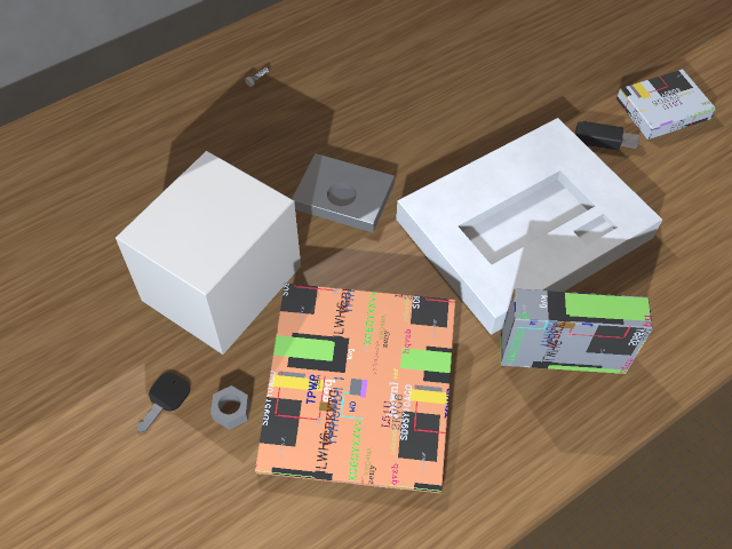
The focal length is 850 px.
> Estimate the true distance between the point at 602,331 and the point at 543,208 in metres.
roughly 0.155 meters
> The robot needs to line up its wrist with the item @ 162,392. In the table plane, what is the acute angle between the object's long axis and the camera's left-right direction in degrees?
roughly 60 deg
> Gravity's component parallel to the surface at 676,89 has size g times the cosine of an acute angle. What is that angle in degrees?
roughly 90 deg
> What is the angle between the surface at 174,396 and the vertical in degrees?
roughly 90 deg
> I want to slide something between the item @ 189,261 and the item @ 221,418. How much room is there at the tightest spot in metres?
roughly 0.034 meters
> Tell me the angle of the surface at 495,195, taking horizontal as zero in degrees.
roughly 0 deg
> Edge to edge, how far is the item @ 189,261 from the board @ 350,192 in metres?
roughly 0.043 meters
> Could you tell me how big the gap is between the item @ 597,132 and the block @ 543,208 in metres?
roughly 0.013 meters
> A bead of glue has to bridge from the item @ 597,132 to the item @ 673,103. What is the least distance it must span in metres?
roughly 0.011 meters
